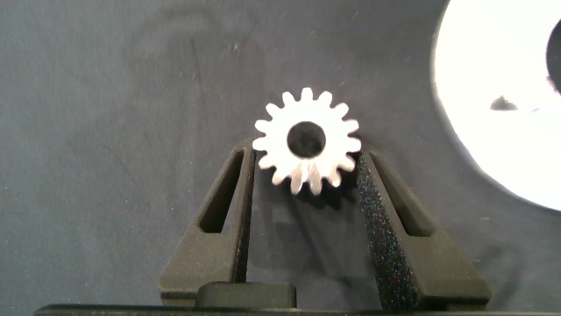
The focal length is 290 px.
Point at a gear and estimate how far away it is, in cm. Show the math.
Position in the image: (307, 168)
Edges: (257, 139), (360, 143)
Size in the image = √((360 − 257)² + (143 − 139)²) = 103 px
Physical size ≈ 4.2 cm
Depth = focal length × physical size ÷ size in the image = 290 × 4.2 ÷ 103 = 11.8 cm
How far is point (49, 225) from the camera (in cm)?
14.4
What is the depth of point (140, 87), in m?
0.143
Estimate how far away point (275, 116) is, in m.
0.120
